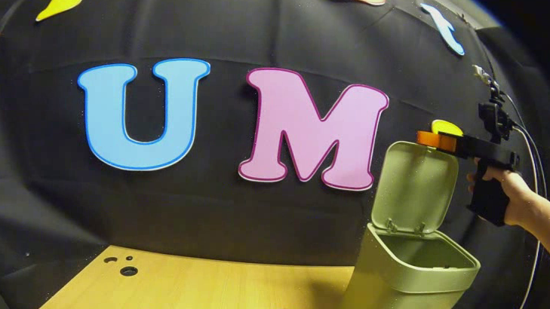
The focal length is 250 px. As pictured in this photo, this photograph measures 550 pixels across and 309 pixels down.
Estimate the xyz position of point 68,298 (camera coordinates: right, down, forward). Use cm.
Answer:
(-46.3, 35.3, 30.2)

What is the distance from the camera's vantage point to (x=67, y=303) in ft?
0.932

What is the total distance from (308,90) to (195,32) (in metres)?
0.291

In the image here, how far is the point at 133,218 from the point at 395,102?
790 millimetres

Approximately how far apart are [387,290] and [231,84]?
526 millimetres

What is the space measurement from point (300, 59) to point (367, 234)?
1.442 feet

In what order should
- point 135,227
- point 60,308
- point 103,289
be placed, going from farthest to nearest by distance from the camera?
point 135,227 → point 103,289 → point 60,308

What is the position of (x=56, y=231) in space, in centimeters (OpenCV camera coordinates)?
(-67.1, 23.5, 48.4)

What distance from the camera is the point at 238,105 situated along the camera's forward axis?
51.8cm

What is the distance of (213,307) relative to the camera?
43.6 cm

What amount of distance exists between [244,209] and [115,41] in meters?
0.581

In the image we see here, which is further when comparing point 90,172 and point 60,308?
point 90,172

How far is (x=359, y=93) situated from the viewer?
0.555 m

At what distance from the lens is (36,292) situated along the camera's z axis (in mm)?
338

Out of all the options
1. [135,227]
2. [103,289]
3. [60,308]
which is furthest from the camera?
[135,227]

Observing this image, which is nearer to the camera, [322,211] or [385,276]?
[385,276]

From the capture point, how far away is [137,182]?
1.698 ft

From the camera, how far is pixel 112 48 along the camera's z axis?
433mm

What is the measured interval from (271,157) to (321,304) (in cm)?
44.6

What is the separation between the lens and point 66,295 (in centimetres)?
30.6

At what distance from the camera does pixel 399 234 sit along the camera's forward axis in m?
0.445

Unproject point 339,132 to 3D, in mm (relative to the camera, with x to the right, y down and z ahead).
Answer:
(153, -65, 564)
